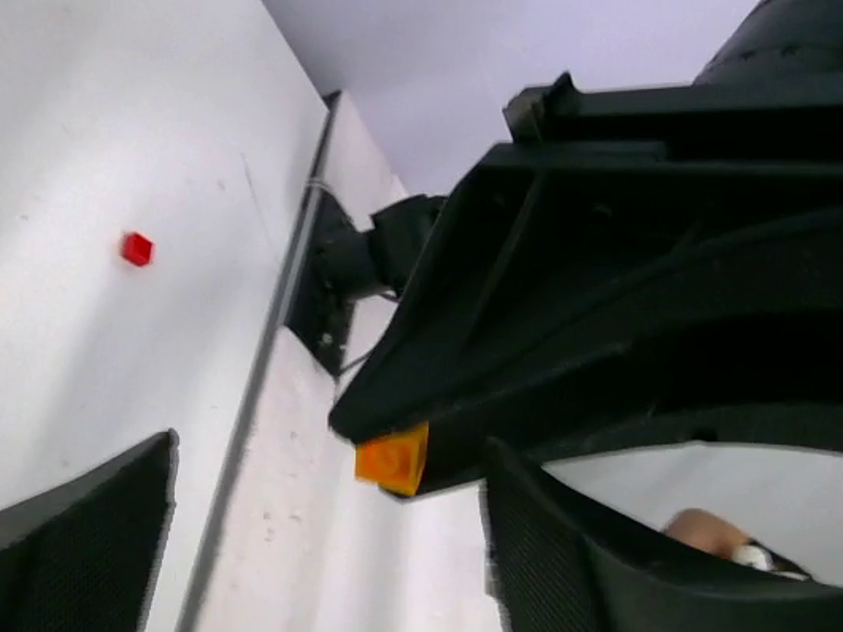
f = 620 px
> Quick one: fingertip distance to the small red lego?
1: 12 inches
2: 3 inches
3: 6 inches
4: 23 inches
1: 12 inches
